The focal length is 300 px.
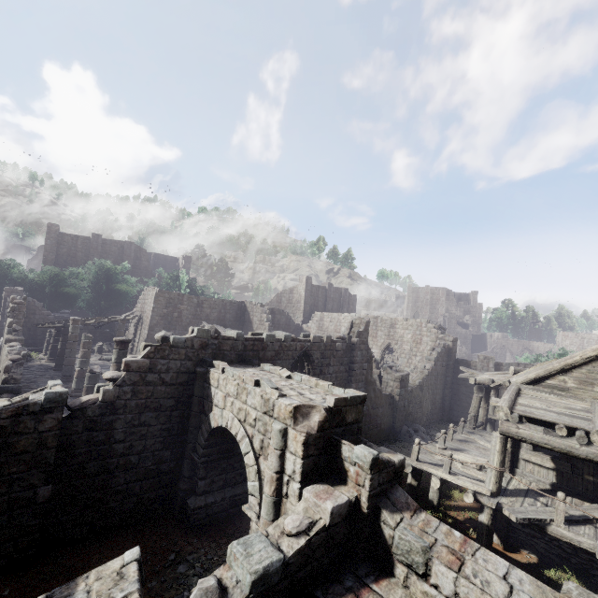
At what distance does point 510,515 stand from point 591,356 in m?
5.89

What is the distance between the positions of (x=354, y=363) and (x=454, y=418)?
17292mm

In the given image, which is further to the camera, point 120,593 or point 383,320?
point 383,320

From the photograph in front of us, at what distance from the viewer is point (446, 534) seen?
560 cm

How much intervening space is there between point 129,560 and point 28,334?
34.5 meters

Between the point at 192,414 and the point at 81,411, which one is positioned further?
the point at 192,414

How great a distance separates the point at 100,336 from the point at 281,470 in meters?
34.5

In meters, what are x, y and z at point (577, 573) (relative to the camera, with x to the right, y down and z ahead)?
(8.13, 8.00, 8.72)

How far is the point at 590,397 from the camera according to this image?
9969 mm

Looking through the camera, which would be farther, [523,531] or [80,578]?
[523,531]

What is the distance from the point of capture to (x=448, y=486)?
14266 mm

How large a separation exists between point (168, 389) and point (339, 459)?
20.0 ft

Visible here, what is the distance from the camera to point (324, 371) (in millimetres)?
15422

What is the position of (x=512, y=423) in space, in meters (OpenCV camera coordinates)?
(6.64, 3.88, 9.30)

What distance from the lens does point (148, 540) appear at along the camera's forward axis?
859 centimetres

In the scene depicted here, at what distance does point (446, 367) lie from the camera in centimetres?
2738

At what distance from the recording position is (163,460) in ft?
32.0

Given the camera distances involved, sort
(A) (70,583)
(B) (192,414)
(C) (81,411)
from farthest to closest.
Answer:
(B) (192,414)
(C) (81,411)
(A) (70,583)

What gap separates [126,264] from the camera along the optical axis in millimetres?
38031

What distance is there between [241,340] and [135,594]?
26.8 feet

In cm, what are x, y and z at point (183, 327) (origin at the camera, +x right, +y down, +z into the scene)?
(-1166, 288, 3022)

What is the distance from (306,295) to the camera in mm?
42188

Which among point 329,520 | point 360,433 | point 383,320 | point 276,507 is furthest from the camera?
point 383,320
